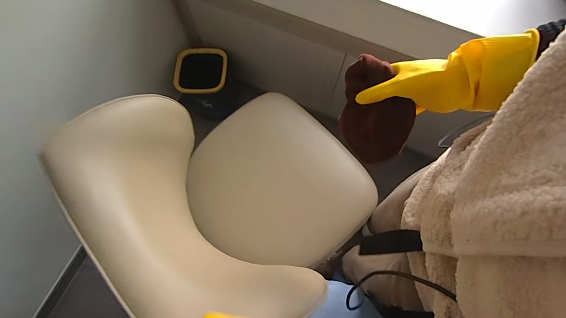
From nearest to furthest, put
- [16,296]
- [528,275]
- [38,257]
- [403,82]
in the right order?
[528,275] < [403,82] < [16,296] < [38,257]

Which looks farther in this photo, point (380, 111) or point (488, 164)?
point (380, 111)

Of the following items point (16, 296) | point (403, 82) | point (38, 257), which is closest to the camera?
point (403, 82)

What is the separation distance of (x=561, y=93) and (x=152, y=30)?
1380mm

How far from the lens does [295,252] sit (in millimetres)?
652

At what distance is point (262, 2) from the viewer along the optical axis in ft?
3.10

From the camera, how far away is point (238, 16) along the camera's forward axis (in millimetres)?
1034

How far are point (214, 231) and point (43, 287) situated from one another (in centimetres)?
121.1

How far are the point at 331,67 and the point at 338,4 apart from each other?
0.933ft

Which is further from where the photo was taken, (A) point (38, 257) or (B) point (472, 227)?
(A) point (38, 257)

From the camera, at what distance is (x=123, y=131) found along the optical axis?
0.52 meters

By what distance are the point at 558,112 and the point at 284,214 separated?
22.08 inches

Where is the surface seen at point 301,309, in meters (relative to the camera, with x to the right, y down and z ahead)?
(0.028, 0.232, 0.432)

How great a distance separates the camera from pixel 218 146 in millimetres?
692

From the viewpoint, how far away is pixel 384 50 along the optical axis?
2.975 feet

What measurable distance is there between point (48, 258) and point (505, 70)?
1839 mm

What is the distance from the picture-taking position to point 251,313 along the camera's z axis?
0.41m

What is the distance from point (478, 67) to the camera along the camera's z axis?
0.32m

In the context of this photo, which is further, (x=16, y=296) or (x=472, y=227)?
(x=16, y=296)

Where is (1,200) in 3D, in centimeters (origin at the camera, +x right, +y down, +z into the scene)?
(-131.9, 19.3, 131.5)

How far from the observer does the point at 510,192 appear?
0.564 ft

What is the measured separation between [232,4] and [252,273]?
914 millimetres

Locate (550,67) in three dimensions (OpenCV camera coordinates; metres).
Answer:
(0.168, -0.057, 0.176)
